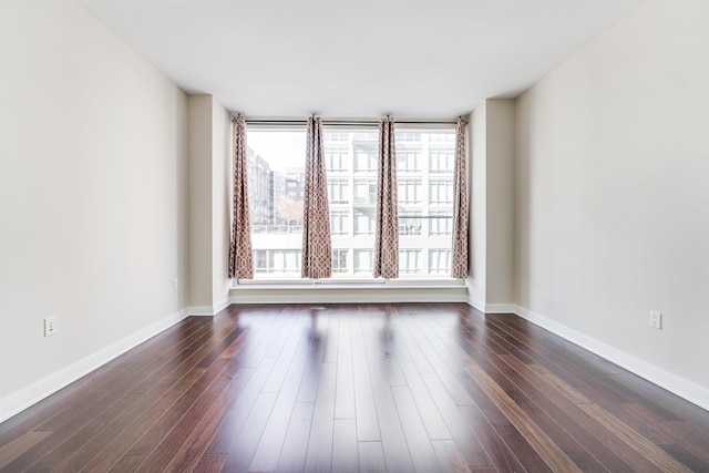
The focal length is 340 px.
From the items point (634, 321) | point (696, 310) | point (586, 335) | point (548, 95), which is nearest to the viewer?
point (696, 310)

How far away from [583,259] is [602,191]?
0.62m

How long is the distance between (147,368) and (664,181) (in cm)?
383

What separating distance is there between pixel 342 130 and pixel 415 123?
1018mm

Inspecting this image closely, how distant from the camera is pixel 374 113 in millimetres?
4574

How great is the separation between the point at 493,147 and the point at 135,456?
4.35 metres

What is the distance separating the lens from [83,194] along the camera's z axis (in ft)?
8.03

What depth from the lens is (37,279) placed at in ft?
6.77

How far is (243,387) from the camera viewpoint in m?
2.22

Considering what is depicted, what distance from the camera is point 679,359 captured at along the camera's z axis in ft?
7.09

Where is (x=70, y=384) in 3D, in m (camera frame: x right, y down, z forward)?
(-1.88, 0.98, 2.27)

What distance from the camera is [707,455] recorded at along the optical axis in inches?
60.3

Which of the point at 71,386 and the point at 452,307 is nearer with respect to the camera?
the point at 71,386

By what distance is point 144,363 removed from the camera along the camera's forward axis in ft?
8.63

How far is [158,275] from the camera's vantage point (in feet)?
11.5

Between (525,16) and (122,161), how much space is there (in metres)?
3.38

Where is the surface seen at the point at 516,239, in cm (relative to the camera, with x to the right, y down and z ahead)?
(200, 4, 424)

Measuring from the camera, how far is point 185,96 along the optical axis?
403 centimetres

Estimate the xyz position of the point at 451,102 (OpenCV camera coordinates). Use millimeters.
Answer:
(1195, -1652, 4238)

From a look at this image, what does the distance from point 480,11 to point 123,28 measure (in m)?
2.73

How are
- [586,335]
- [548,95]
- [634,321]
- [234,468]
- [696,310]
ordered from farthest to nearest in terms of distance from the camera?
[548,95]
[586,335]
[634,321]
[696,310]
[234,468]

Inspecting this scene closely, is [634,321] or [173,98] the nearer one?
[634,321]

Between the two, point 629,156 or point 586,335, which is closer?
point 629,156
